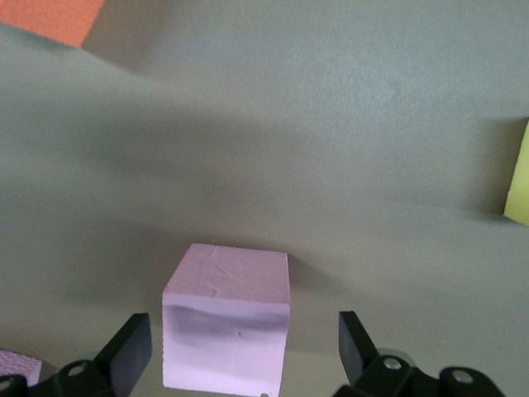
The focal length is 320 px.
Compared with the pink block @ (226, 295), does the yellow block @ (517, 206) have more room between it and the photo's bottom edge?
(A) yes
(B) no
(A)
Camera's-eye view: which sideways move, left or right, would carry the gripper clear of the orange block @ (64, 21)?
(A) right
(B) left
(A)
Switching this landscape shot to portrait by rotating it 90 degrees to the right, is the yellow block @ (517, 206) above or below the pink block @ (226, 295)?
(A) below
(B) above
(A)
If the orange block @ (64, 21) and the pink block @ (226, 295) were swept rightward together in the camera's view, which of the orange block @ (64, 21) or the pink block @ (226, 295) would be at the back, liable to be bumped from behind?
(A) the orange block
(B) the pink block
(A)
Sorting by position in the frame with the lowest in the image listed first, which of the orange block @ (64, 21) or the pink block @ (226, 295) comes first?
(A) the orange block
(B) the pink block
(B)
